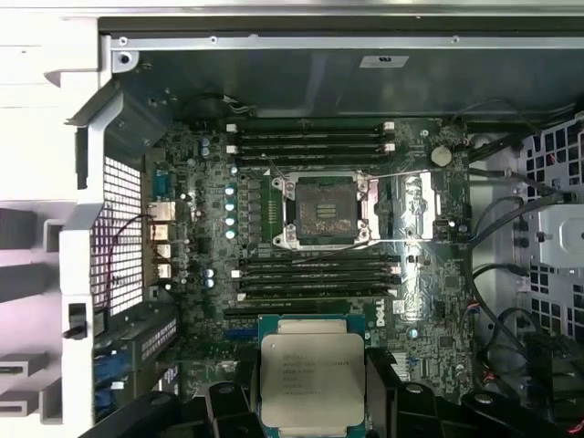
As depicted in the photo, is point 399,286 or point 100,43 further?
point 399,286

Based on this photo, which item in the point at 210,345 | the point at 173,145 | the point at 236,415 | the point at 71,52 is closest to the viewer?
the point at 236,415

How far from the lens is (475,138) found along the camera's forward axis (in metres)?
0.374

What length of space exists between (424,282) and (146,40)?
0.306 meters

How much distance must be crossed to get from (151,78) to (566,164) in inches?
13.67

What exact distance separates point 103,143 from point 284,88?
5.51 inches

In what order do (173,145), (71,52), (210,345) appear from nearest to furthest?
(71,52), (210,345), (173,145)

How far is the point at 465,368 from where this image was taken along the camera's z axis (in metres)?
0.351

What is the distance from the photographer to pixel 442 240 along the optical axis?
0.354 metres

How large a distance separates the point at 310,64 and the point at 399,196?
16.7cm

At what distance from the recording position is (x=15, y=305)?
35.2cm

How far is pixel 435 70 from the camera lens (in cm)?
25.6

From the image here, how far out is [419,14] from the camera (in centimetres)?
20.5

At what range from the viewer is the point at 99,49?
0.654 feet

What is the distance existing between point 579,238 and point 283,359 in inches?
10.30

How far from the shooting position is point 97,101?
20.6 centimetres

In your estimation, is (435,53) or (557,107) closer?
(435,53)

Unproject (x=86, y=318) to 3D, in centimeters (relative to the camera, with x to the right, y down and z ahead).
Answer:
(-11.2, 5.1, 19.5)

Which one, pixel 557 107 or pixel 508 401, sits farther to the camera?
pixel 557 107

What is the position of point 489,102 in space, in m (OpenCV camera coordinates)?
(0.179, -0.110, 0.324)

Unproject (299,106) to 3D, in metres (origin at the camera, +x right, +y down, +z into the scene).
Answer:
(0.007, -0.105, 0.324)

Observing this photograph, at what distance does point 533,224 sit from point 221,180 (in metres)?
0.270

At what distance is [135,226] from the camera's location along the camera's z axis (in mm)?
297
